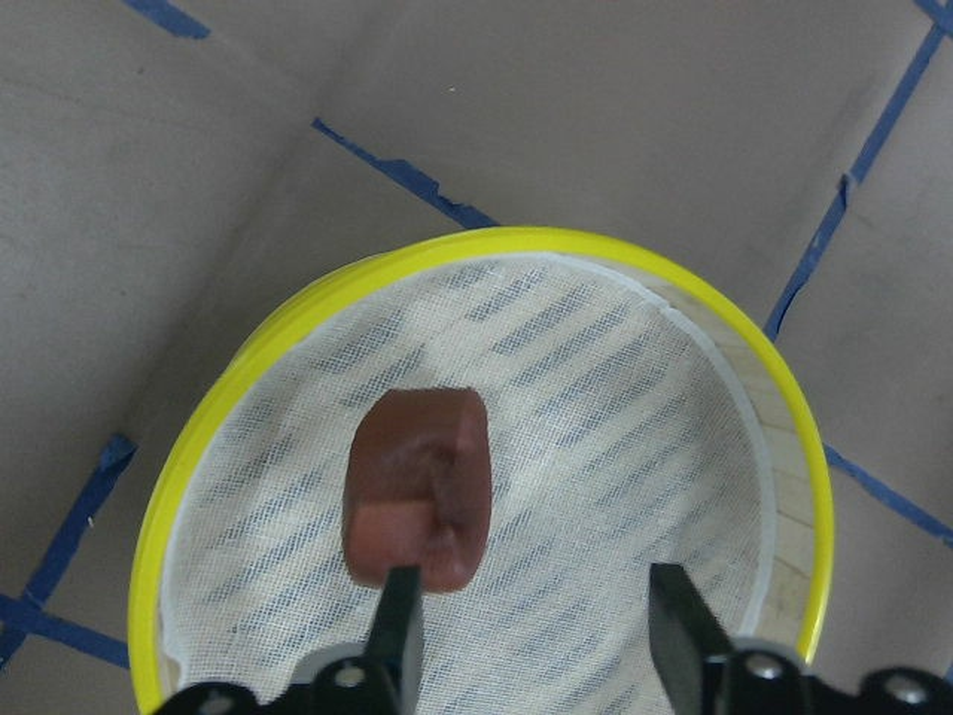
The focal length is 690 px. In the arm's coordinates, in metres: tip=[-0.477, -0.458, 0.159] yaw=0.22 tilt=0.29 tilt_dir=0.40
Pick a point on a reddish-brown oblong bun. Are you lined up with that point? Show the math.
Reddish-brown oblong bun: pixel (419, 484)
Going straight down, the gripper lands at: (472, 537)
Gap right in the image ≈ -0.015 m
Gap up in the image ≈ 0.018 m
Image right, in the arm's axes = (cos(yaw), sin(yaw)) = (cos(0.22), sin(0.22)) = (0.976, 0.218)
Image up, in the arm's axes = (-sin(yaw), cos(yaw)) = (-0.218, 0.976)
Move = gap right × image right + gap up × image up = -0.015 × (0.976, 0.218) + 0.018 × (-0.218, 0.976) = (-0.019, 0.014) m
New position = tip + move = (-0.477, -0.458) + (-0.019, 0.014) = (-0.496, -0.444) m
Distance to move = √((-0.019)² + 0.014²) = 0.024 m
Lined up (within 0.02 m)? 0.024 ≥ 0.02, so no
